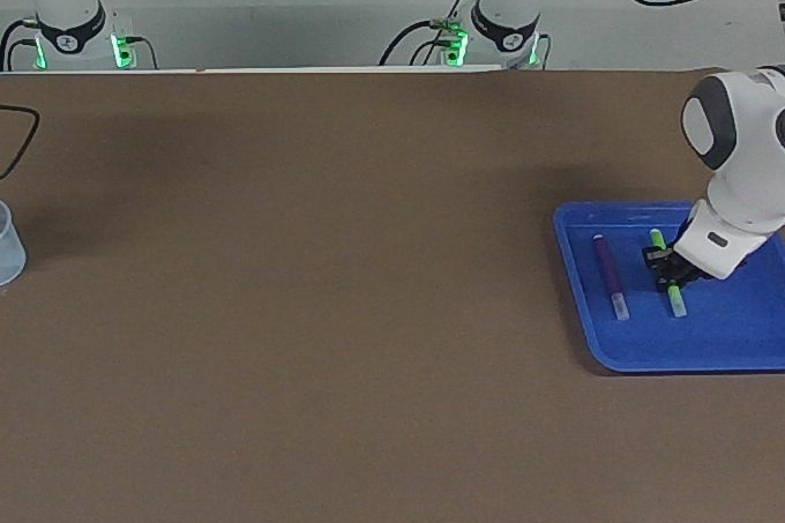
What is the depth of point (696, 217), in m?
0.82
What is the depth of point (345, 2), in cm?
191.0
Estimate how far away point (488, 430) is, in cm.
88.5
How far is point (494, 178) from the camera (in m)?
1.11
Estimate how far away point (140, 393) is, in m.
0.91
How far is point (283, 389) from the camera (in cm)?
91.3
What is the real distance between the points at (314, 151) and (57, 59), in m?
0.55
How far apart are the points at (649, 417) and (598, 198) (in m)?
0.34
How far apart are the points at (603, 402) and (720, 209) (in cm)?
28.1
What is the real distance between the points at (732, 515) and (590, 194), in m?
0.47
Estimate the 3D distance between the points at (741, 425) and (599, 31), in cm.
140.9
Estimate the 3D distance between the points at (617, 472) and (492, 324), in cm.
22.9
